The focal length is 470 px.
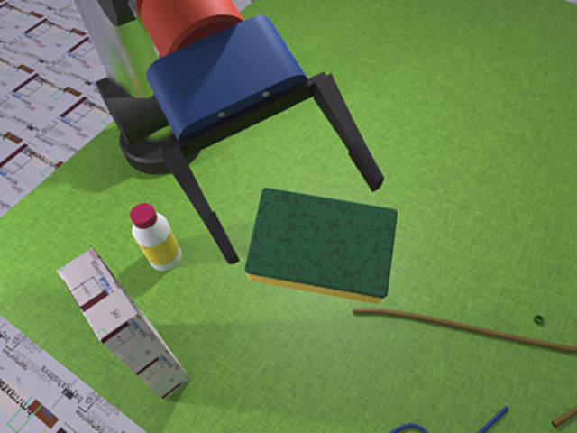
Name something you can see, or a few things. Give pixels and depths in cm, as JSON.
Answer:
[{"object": "box", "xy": [122, 323], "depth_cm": 39.5}, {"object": "bottle", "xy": [155, 237], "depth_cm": 58.0}, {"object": "sponge", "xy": [322, 245], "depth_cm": 29.0}]

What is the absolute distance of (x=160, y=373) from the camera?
494 mm

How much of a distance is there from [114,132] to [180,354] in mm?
417

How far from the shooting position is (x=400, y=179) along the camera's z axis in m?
0.704

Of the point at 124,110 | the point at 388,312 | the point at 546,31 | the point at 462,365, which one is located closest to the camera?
the point at 462,365

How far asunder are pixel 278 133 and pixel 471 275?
370 millimetres

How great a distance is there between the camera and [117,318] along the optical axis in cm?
39.7

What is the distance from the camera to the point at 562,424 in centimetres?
50.1

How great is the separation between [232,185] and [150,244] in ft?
0.582

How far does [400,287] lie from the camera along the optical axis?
0.603 metres

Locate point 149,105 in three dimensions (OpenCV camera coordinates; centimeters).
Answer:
(-19.2, -15.3, 65.1)

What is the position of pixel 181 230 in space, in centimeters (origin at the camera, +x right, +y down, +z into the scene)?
(-15.2, 2.0, 67.5)

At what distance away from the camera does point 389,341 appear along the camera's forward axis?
1.849 ft

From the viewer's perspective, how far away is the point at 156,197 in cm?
71.3

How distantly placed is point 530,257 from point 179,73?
20.02 inches

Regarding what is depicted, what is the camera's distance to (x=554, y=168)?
69.7 centimetres

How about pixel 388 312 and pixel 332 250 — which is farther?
pixel 388 312

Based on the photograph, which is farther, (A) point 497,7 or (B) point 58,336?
(A) point 497,7
